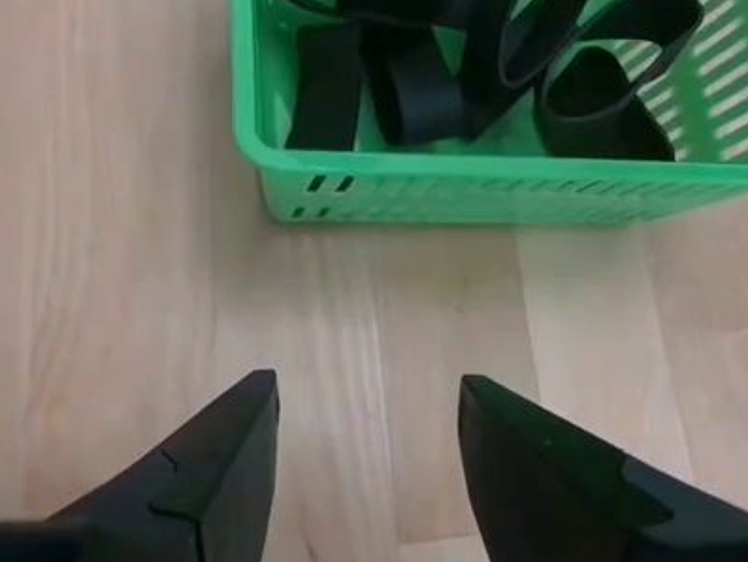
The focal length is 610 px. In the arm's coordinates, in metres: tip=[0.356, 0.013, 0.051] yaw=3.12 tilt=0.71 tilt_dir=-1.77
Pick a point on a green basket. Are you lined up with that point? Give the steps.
Green basket: at (741, 108)
Going straight down, the gripper lands at: (325, 434)
Error right in the image ≈ 0.113 m
Error up in the image ≈ 0.087 m
Image right, in the arm's axes = (cos(yaw), sin(yaw)) = (cos(3.12), sin(3.12)) = (-1.000, 0.022)
Image up, in the arm's axes = (-sin(yaw), cos(yaw)) = (-0.022, -1.000)
Move = error right × image right + error up × image up = 0.113 × (-1.000, 0.022) + 0.087 × (-0.022, -1.000) = (-0.115, -0.085) m
Goal = tip + move = (0.356, 0.013) + (-0.115, -0.085) = (0.241, -0.072) m
Length of the move = √((-0.115)² + (-0.085)²) = 0.143 m
Lined up (within 0.02 m)? 0.143 ≥ 0.02, so no
